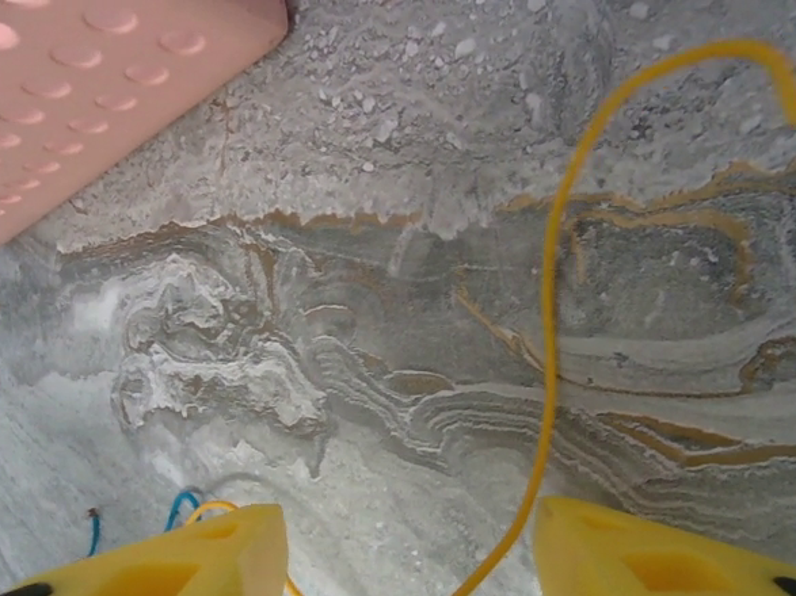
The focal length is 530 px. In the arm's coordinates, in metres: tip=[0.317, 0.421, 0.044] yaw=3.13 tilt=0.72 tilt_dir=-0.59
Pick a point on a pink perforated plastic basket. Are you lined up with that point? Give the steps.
Pink perforated plastic basket: pixel (75, 80)
Going straight down, the gripper lands at: (473, 486)
Gap right in the picture ≈ -0.074 m
Gap up in the picture ≈ 0.089 m
Picture right, in the arm's axes = (cos(yaw), sin(yaw)) = (cos(3.13), sin(3.13)) = (-1.000, 0.012)
Picture up, in the arm's axes = (-sin(yaw), cos(yaw)) = (-0.012, -1.000)
Move = gap right × picture right + gap up × picture up = -0.074 × (-1.000, 0.012) + 0.089 × (-0.012, -1.000) = (0.073, -0.090) m
Target = tip + move = (0.317, 0.421) + (0.073, -0.090) = (0.390, 0.331) m
Distance to move = √(0.073² + (-0.090)²) = 0.116 m
Lined up (within 0.02 m)? 0.116 ≥ 0.02, so no
